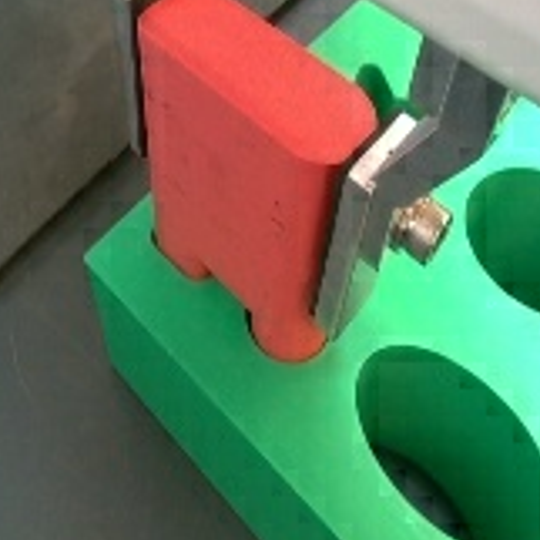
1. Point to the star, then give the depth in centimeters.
I can't tell, because I don't see any star.
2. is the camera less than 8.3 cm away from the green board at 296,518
no
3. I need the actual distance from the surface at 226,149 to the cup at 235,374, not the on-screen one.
I don't see the cup anywhere in the frame.
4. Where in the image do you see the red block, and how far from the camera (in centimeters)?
243,149, 13.0 cm
